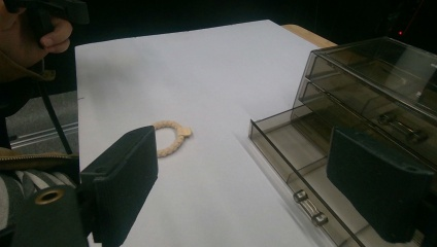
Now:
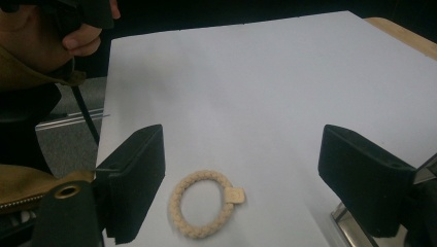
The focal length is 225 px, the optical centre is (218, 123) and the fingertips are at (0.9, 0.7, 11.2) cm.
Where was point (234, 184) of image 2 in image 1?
[183, 126]
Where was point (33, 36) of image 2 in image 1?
[16, 36]
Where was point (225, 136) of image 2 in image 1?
[176, 102]
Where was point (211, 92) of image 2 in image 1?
[164, 77]
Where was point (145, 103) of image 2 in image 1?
[112, 88]
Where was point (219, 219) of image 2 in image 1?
[174, 144]
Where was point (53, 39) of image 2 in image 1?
[29, 40]
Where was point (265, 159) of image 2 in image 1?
[205, 112]
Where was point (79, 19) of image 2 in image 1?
[56, 21]
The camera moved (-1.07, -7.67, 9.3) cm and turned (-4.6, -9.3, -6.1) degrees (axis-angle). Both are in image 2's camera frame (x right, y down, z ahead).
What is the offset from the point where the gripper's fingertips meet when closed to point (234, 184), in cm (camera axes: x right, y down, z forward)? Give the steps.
Same point in image 1: (183, 126)
Lens distortion: small
Corrected for the turn = (183, 126) rotated by (4.6, 9.3, 6.1) degrees = (221, 106)
Shift in y = 106 - 184 = -78 px
Pixels from centre = 106 - 123 = -17 px
Depth = (focal length × move down - pixels from centre × move ahead) / shift = (225 × (-7.67) - (-17) × 9.3) / (-78) = (-1725.75 - (-158.1)) / (-78) = -1567.65 / (-78) = 20.1 cm
Right of the camera = (x - centre x) × depth / focal length = (234 - 218) × 20.1 / 225 = 1.4 cm
Down from the camera = (y - centre y) × depth / focal length = (184 - 123) × 20.1 / 225 = 5.4 cm
From the fingertips = (right, down, depth) - fingertips = (1.4, 5.4, 20.1) - (0.9, 0.7, 11.2) = (0.5, 4.7, 8.9) cm
Between the fingers? no
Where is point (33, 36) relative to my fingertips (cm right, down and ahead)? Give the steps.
Same point in image 1: (16, 36)
Lens distortion: small
Corrected for the turn = (16, 36) rotated by (4.6, 9.3, 6.1) degrees = (78, 8)
Shift in x = 78 - 33 = 45 px
Pixels from centre = 78 - 218 = -140 px
Depth = (focal length × move right - pixels from centre × move ahead) / shift = (225 × (-1.07) - (-140) × 9.3) / 45 = (-240.75 - (-1302)) / 45 = 1061.25 / 45 = 23.6 cm
Right of the camera ≈ -19.6 cm
Down from the camera ≈ -9.2 cm
From the fingertips = (right, down, depth) - fingertips = (-19.6, -9.2, 23.6) - (0.9, 0.7, 11.2) = (-20.5, -9.9, 12.4) cm
Between the fingers? no
